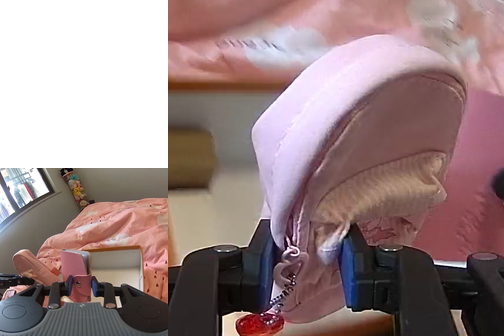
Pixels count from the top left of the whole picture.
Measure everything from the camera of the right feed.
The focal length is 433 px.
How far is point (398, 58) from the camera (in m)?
0.115
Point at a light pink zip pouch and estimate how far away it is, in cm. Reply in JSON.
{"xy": [363, 140], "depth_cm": 11.2}
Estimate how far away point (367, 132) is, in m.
0.111
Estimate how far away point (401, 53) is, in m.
0.117
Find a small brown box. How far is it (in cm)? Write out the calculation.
Position in the image: (186, 157)
Opposite edges: (185, 127), (187, 190)
Size in the image = √((187 - 185)² + (190 - 127)²) = 63 px
Real size ≈ 5.5 cm
Depth = focal length × real size / size in the image = 433 × 5.5 / 63 = 37.8 cm
